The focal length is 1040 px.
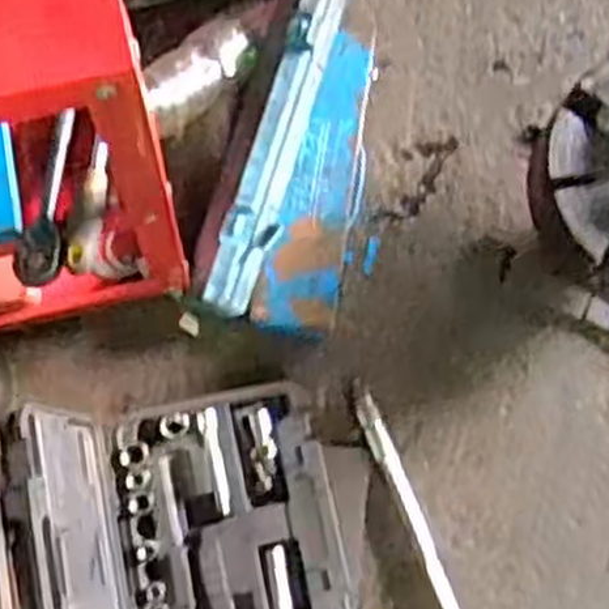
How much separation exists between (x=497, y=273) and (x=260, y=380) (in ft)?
1.139

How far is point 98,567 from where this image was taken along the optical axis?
1.198 m

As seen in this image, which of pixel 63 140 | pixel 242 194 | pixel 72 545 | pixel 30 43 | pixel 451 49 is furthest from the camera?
pixel 451 49

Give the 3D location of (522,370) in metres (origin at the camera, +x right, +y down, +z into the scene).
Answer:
(0.283, 0.085, 1.374)

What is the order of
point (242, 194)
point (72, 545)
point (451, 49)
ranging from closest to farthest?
point (72, 545)
point (242, 194)
point (451, 49)

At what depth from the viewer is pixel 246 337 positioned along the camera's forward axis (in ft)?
4.474

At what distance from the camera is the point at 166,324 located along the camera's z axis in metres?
1.369

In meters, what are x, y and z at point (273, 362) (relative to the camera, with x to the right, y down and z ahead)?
(-0.040, 0.075, 1.359)

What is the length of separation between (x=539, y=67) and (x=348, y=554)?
725 millimetres

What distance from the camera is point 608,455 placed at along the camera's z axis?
1.371m

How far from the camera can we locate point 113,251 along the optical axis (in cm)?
131.3

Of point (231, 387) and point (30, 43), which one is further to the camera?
point (231, 387)

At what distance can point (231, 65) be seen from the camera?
1352mm

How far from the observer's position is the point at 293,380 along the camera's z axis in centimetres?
132.8

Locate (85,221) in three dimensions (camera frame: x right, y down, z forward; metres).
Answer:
(-0.205, -0.078, 0.965)

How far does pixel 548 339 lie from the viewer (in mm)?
1380

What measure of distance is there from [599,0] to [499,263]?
0.437m

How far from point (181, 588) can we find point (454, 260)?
1.796 feet

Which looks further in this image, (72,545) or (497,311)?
(497,311)

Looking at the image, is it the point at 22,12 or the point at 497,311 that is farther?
the point at 497,311

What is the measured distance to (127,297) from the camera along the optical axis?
1.348 m

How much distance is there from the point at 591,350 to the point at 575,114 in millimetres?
331

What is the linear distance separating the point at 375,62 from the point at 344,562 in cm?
68.0
